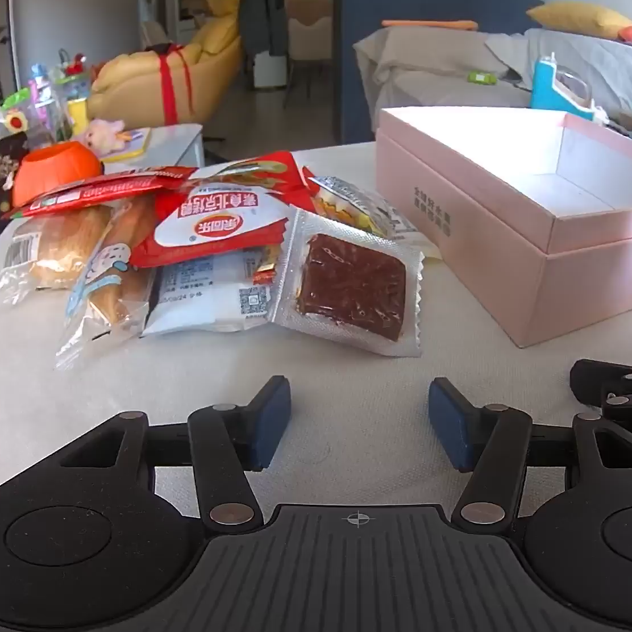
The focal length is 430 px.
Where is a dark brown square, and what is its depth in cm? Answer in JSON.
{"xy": [350, 283], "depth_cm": 18.9}
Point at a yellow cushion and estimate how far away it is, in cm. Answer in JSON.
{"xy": [583, 19], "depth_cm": 113.2}
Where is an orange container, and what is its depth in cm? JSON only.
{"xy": [50, 167], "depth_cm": 46.0}
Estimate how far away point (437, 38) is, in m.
1.498
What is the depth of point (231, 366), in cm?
17.9
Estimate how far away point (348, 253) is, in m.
0.195
